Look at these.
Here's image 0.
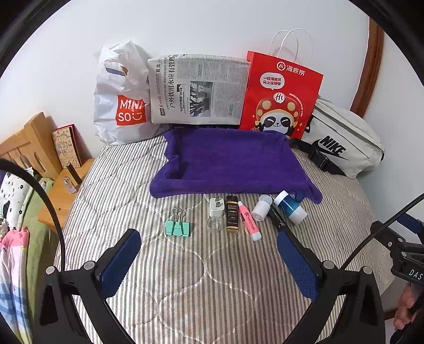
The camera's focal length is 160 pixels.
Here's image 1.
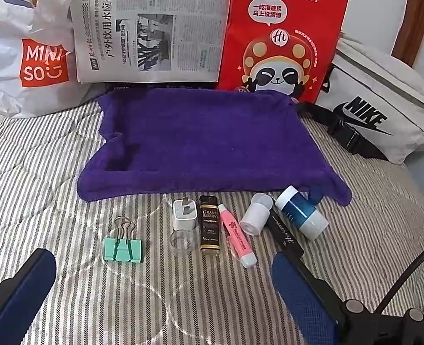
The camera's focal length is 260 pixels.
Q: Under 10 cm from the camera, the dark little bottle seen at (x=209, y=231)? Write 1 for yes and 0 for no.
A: 0
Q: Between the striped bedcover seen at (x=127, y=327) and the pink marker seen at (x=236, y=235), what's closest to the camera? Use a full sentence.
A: Depth-wise, of the striped bedcover seen at (x=127, y=327) and the pink marker seen at (x=236, y=235), the nearer is the striped bedcover.
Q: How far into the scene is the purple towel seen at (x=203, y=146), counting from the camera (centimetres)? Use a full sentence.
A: The z-distance from the camera to the purple towel seen at (x=203, y=146) is 40.4 cm.
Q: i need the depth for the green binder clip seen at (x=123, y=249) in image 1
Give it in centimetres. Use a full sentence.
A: The green binder clip seen at (x=123, y=249) in image 1 is at a depth of 26.1 cm.
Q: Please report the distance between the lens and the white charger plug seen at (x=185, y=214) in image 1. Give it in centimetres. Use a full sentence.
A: Seen from the camera, the white charger plug seen at (x=185, y=214) in image 1 lies at a depth of 29.0 cm.
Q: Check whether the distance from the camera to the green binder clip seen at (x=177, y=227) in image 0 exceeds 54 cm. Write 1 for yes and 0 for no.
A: 0
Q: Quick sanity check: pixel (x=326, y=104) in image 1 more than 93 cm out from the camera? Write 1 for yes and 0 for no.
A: 0
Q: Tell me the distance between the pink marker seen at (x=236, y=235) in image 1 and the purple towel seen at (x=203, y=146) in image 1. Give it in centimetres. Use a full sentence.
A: The real-world distance between the pink marker seen at (x=236, y=235) in image 1 and the purple towel seen at (x=203, y=146) in image 1 is approximately 16.1 cm.
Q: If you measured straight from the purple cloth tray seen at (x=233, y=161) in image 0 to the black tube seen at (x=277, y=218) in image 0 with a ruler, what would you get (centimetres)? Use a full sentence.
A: The 3D distance between the purple cloth tray seen at (x=233, y=161) in image 0 and the black tube seen at (x=277, y=218) in image 0 comes to 18.3 cm.
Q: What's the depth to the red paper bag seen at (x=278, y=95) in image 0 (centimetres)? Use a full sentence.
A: The distance from the camera to the red paper bag seen at (x=278, y=95) in image 0 comes out to 39.1 cm.
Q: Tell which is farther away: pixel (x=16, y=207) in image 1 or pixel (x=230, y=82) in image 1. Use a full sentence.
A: For pixel (x=16, y=207) in image 1 versus pixel (x=230, y=82) in image 1, the deeper object is pixel (x=230, y=82) in image 1.
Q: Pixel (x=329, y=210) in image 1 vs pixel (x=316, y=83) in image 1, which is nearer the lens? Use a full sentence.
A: Measured from the camera, the closer of pixel (x=329, y=210) in image 1 and pixel (x=316, y=83) in image 1 is pixel (x=329, y=210) in image 1.
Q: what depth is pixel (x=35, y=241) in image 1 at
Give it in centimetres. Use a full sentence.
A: The z-distance from the camera to pixel (x=35, y=241) in image 1 is 25.0 cm.
